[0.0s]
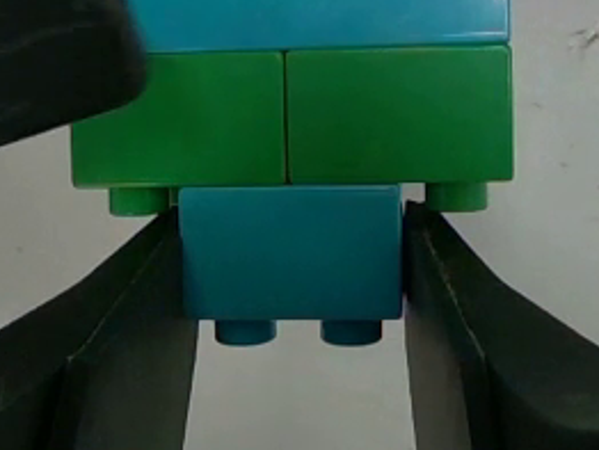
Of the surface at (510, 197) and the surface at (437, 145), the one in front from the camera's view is the surface at (437, 145).
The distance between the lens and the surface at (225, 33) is 0.126 metres.
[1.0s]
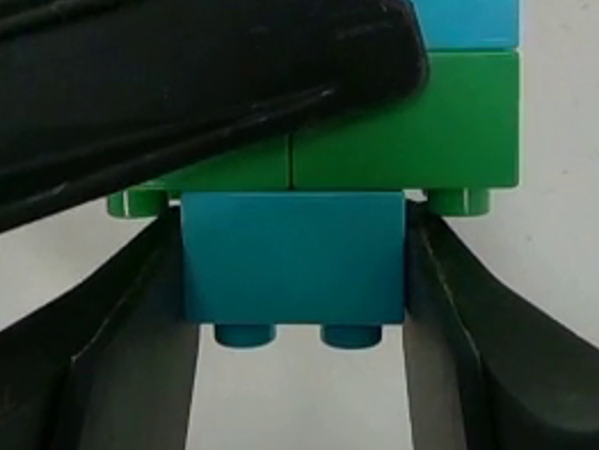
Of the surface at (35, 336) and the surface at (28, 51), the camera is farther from the surface at (28, 51).
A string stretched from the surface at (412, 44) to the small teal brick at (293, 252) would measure 0.034 metres.
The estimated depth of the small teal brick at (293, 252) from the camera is 0.130 metres.
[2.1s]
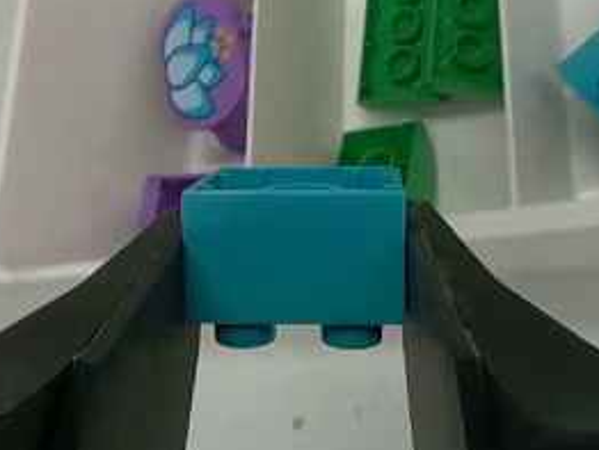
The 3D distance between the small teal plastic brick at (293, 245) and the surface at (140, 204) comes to 0.240 metres.
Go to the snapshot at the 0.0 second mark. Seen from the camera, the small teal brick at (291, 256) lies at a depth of 0.130 metres.
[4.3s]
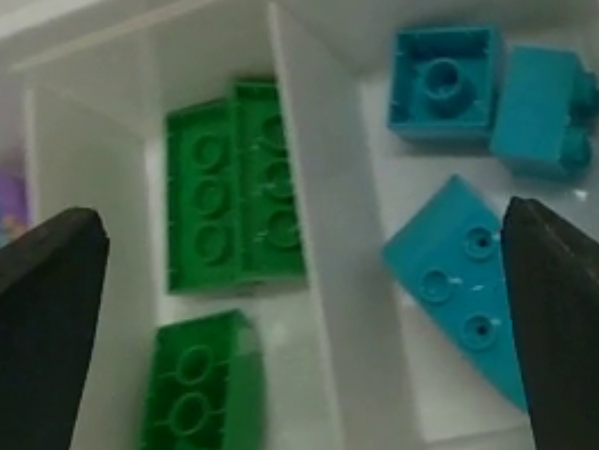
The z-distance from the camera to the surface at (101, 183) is 0.301 metres.
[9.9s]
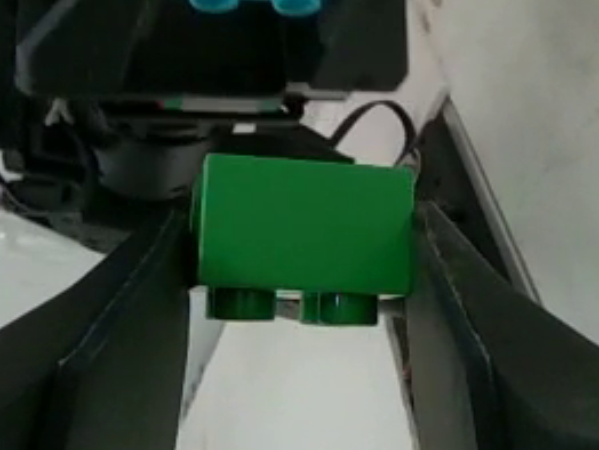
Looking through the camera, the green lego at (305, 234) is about 0.129 metres away.
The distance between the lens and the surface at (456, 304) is 0.100 metres.
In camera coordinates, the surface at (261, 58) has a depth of 0.214 metres.
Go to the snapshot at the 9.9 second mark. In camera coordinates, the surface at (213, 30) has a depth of 0.211 metres.
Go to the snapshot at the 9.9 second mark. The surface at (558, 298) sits 0.396 metres from the camera.
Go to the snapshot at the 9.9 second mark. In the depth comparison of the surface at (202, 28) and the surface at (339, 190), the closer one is the surface at (339, 190).
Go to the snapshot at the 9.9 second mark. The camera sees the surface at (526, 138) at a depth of 0.448 metres.
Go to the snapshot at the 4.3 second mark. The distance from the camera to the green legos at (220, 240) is 0.305 metres.
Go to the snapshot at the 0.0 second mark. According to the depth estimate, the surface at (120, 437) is 0.094 metres from the camera.
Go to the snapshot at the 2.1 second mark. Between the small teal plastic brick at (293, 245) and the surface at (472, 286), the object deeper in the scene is the small teal plastic brick at (293, 245).
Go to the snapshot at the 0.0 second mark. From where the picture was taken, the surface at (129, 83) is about 0.101 metres away.
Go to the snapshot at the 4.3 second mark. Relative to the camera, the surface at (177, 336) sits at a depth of 0.302 metres.
